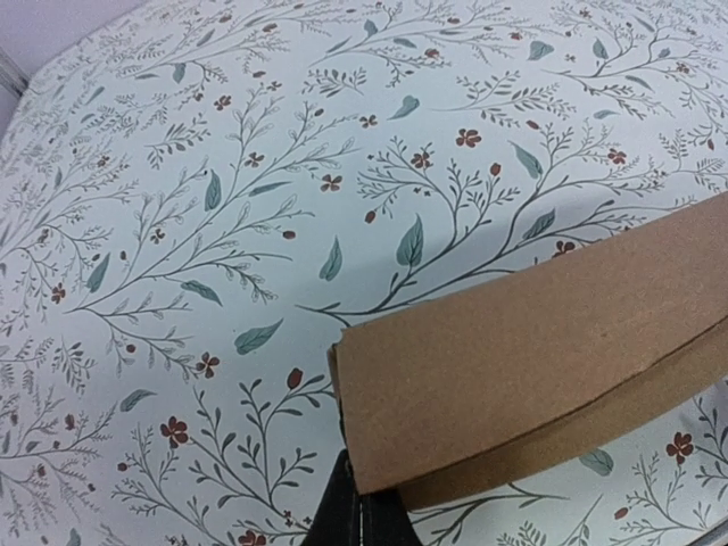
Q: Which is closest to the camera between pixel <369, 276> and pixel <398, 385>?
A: Pixel <398, 385> is closer to the camera.
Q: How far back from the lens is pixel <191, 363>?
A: It's 20.9 cm away.
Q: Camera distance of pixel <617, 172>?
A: 21.0 cm, roughly.
